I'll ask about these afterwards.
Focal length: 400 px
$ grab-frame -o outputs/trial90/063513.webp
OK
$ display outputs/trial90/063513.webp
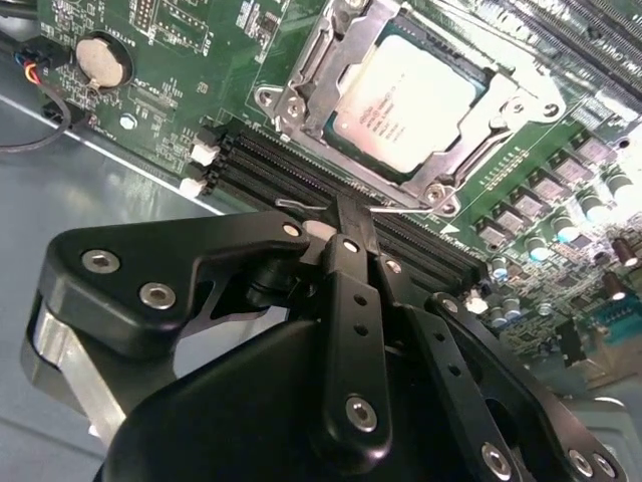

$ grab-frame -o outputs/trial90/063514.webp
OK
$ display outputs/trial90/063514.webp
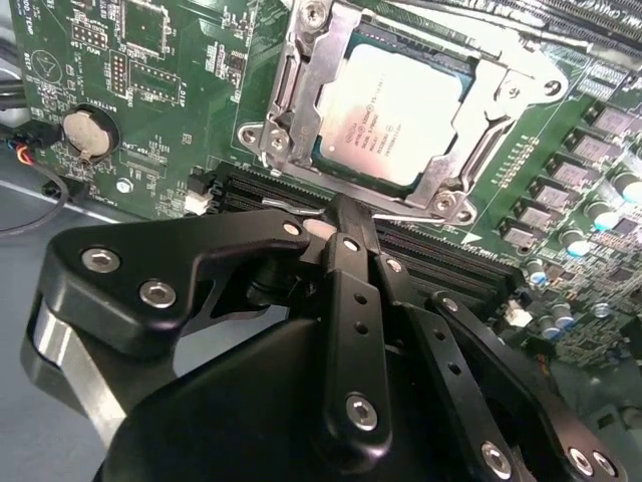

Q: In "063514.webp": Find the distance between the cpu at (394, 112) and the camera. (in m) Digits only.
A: 0.138
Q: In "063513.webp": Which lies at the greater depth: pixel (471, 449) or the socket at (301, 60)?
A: socket at (301, 60)
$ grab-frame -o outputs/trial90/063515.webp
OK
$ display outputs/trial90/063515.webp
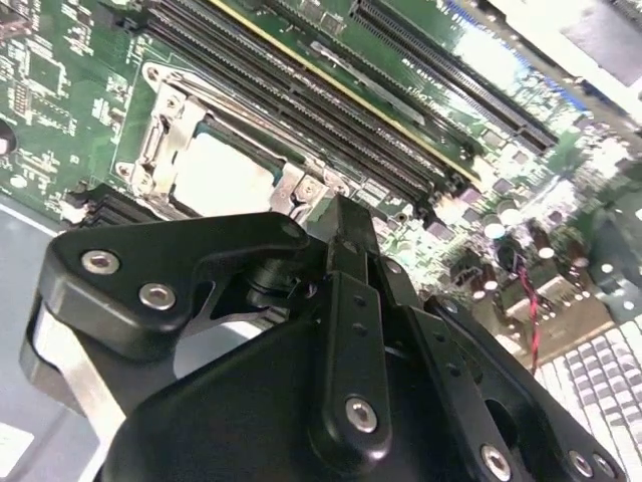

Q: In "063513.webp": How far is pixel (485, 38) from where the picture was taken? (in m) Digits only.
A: 0.134
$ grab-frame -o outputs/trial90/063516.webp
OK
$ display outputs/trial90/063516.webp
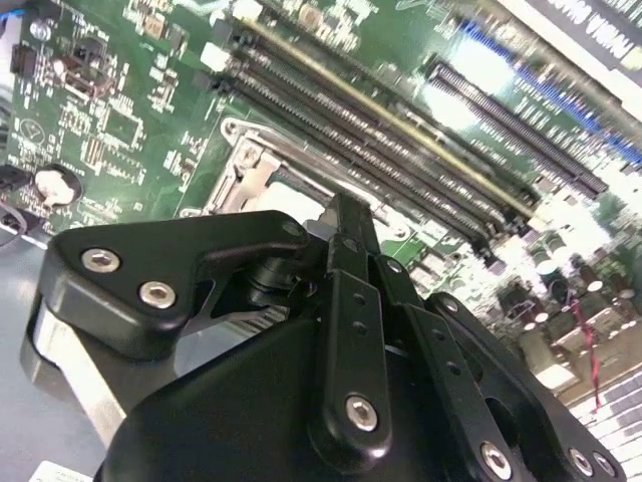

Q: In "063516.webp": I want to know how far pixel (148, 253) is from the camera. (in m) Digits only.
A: 0.078
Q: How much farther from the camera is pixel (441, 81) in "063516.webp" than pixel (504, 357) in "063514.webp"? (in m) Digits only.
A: 0.047
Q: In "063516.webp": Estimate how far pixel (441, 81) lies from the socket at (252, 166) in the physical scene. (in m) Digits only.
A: 0.089
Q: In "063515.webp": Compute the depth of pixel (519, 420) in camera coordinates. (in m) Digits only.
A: 0.091
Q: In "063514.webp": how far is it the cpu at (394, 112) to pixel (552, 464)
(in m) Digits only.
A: 0.109
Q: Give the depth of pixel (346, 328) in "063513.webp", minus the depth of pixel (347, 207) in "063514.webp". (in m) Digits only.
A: -0.071
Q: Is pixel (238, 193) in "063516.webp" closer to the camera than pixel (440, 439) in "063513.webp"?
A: No
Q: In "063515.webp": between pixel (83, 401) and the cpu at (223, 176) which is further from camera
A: cpu at (223, 176)
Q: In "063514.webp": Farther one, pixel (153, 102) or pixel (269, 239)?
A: pixel (153, 102)
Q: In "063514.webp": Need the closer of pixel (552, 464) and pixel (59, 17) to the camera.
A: pixel (552, 464)
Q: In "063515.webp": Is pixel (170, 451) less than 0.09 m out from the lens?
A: Yes
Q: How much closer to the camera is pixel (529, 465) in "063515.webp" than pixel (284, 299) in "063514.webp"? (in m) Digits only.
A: 0.028
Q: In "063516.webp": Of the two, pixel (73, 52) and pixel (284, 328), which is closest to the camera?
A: pixel (284, 328)
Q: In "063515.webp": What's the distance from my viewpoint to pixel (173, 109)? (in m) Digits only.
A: 0.171
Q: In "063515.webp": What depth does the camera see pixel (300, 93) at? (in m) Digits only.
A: 0.161
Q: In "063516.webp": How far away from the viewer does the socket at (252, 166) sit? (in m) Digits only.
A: 0.184
